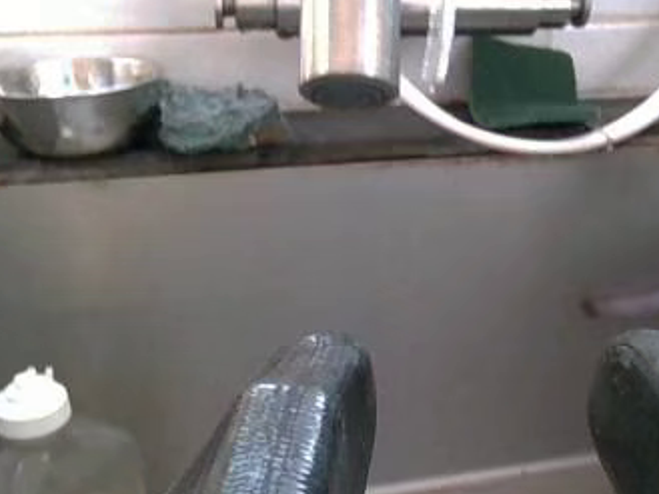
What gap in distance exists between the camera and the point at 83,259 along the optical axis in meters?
0.411

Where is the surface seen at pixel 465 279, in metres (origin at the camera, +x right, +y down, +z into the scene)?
(0.078, 0.018, 0.449)

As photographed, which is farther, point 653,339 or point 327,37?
point 327,37

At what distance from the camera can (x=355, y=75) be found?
18.9 cm

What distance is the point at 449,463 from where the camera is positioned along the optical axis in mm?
501

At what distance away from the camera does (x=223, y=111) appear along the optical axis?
41.0 cm

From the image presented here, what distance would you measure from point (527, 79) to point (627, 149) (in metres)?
0.071

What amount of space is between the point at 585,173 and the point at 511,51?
0.086 m

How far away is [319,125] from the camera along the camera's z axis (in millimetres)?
438

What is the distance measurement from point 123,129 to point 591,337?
11.52 inches

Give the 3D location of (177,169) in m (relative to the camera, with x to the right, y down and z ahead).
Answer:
(-0.073, -0.037, 0.402)

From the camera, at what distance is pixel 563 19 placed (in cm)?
42.1

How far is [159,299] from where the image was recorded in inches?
16.75

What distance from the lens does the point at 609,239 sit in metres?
0.452

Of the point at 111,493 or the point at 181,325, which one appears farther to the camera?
the point at 181,325

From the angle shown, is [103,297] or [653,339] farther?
[103,297]

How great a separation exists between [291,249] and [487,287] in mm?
116

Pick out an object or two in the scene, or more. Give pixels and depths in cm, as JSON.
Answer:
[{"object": "small steel bowl", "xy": [77, 105], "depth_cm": 38.3}, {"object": "sponge", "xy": [217, 117], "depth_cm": 40.6}]
